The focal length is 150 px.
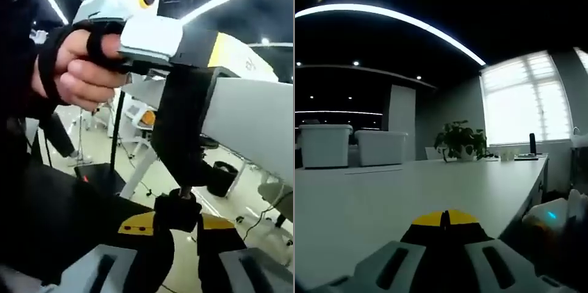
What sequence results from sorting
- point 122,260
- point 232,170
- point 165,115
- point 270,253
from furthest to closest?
point 232,170 → point 270,253 → point 165,115 → point 122,260

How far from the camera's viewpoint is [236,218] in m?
0.978

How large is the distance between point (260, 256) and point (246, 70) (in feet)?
0.326

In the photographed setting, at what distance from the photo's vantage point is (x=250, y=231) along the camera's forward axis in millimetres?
778

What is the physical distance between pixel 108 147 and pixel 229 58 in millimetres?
1861

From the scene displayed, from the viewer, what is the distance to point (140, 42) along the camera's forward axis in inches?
2.63

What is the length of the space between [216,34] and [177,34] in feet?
0.073

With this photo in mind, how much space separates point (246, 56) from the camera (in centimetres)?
5.7

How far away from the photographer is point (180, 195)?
0.097 metres

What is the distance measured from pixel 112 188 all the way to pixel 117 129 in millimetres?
432

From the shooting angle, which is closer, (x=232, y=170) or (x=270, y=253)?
(x=270, y=253)

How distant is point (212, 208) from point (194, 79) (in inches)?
52.44

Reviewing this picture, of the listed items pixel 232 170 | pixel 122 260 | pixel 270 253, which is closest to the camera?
pixel 122 260

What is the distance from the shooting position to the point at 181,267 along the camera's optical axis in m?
0.580

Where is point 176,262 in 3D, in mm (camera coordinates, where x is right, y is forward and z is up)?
(119, 611, -642)

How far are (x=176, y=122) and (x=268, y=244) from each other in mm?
1247

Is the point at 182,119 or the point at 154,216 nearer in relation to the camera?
the point at 182,119

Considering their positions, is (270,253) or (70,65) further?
(270,253)

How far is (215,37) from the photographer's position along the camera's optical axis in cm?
5.9

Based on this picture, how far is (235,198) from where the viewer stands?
4.224 ft

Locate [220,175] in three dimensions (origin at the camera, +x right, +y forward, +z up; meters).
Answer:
(0.712, 1.277, -0.287)

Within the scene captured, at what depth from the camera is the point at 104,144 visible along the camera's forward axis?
191.4cm

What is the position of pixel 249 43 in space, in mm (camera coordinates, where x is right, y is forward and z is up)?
(2339, 2259, 2589)
